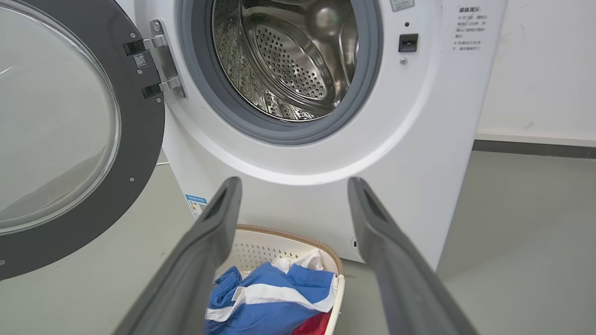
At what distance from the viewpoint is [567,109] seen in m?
0.80

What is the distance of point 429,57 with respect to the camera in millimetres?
345

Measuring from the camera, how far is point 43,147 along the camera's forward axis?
1.314 ft

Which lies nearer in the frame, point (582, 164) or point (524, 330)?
point (524, 330)

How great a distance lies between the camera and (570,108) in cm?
79.6

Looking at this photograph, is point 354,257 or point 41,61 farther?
point 354,257

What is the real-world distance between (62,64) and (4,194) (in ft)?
0.71

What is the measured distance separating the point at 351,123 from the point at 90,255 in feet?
2.73

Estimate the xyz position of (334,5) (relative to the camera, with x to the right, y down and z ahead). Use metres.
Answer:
(0.093, -0.418, 0.693)

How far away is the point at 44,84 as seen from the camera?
0.38 m

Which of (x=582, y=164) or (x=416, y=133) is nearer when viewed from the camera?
(x=416, y=133)

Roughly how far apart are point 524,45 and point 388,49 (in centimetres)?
67.9

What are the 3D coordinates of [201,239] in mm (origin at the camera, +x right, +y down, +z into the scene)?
(-29, 22, 79)

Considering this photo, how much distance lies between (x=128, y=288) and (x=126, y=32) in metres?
0.59

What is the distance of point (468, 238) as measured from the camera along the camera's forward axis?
0.66 meters

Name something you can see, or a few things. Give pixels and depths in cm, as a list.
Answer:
- machine [422,140]: 39.4 cm
- door [142,140]: 49.4 cm

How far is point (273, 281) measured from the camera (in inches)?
19.24

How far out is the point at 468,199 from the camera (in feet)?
2.53
